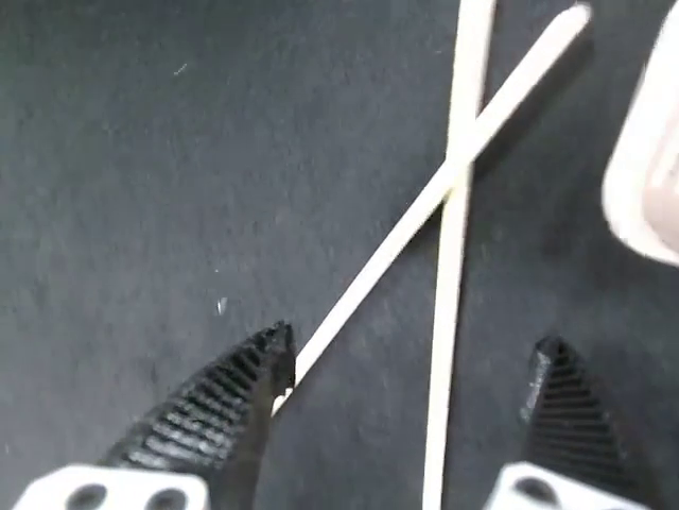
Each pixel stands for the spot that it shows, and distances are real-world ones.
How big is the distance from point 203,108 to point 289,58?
0.106 feet

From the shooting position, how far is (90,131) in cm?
16.3

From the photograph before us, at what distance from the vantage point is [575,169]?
0.421 ft

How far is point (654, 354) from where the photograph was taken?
134mm

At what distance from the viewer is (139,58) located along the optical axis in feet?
0.499

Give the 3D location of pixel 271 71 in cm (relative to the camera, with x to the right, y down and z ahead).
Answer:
(-2.3, -5.4, 14.2)

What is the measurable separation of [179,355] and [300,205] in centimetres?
7.5

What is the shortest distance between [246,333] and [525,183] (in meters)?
0.102

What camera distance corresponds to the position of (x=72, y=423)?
7.88 inches

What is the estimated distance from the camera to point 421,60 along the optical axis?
0.132 meters

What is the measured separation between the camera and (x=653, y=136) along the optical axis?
12.3 cm

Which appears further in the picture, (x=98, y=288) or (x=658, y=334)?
(x=98, y=288)

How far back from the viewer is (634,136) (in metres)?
0.124

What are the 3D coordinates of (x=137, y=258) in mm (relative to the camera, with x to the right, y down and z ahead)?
(-75, 1, 170)

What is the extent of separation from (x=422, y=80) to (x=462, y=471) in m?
0.123

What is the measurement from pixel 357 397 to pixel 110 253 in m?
0.102

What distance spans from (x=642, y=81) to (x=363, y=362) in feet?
0.366

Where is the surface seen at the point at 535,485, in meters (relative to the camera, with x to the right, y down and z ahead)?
(0.029, 0.036, 0.075)

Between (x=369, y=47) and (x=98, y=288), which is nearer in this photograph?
(x=369, y=47)

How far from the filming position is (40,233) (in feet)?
0.593
